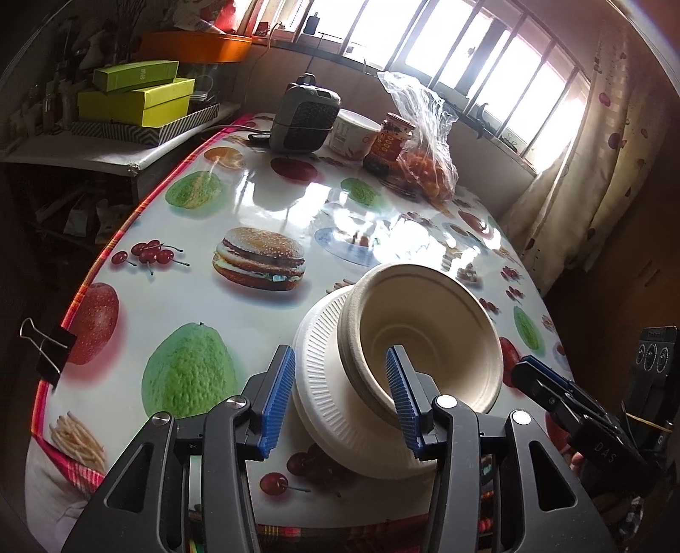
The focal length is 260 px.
what depth is the point at (303, 376) at
(Unit: cm)
Answer: The depth is 17.1 cm.
What's the as-the-crow-flies distance from the point at (451, 76) to the point at (130, 173)? (Unit: cm)
Answer: Somewhere around 92.8 cm.
Determine the distance from the point at (303, 376) to the point at (344, 340). (Unit: cm)
Answer: Around 4.5 cm.
Find the depth of the point at (120, 341). (Unit: cm)
Answer: Depth: 14.9 cm.
